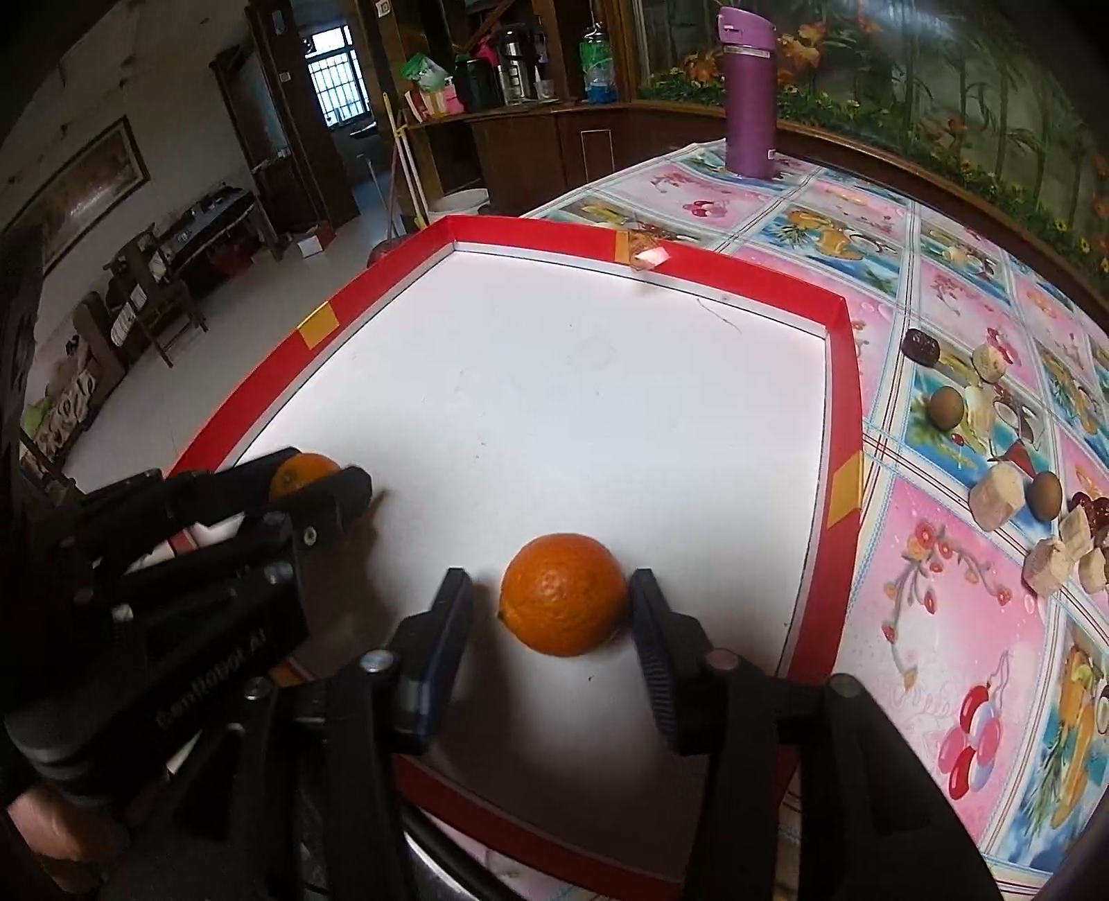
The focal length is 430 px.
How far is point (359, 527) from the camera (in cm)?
15.0
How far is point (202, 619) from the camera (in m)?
0.061
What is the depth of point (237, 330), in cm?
199.6
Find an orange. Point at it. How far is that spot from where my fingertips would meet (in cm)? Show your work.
Where the fingertips would meet: pixel (553, 586), depth ≈ 12.9 cm
Orange: pixel (563, 592), depth ≈ 10.1 cm
Ahead = object depth − fingertip depth = 10.1 − 12.9 = -2.8 cm
Right of the fingertips ≈ 0.2 cm
Down from the fingertips ≈ -0.6 cm
Distance = √(ahead² + right² + down²) = √((-2.8)² + 0.2² + (-0.6)²) = 2.9 cm
